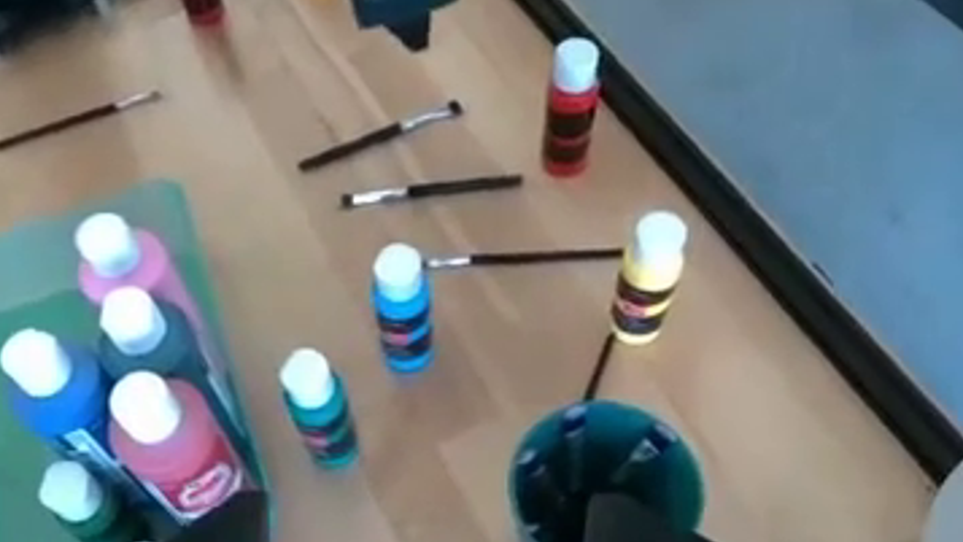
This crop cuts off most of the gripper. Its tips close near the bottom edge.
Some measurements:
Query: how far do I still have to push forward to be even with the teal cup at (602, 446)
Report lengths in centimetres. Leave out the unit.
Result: 29.1
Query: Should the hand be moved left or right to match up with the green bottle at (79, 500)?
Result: left
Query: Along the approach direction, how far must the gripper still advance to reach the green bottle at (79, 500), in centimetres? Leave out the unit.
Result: 30.3
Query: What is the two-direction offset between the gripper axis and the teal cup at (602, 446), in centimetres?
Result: right: 10.9, then down: 12.4
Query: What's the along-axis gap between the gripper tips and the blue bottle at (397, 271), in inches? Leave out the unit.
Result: 15.2
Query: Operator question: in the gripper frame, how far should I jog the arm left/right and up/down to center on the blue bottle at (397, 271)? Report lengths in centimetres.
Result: right: 1.3, then down: 6.0
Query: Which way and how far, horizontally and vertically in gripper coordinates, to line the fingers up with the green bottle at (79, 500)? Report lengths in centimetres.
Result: left: 15.3, then down: 16.0
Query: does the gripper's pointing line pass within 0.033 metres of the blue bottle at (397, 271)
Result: no
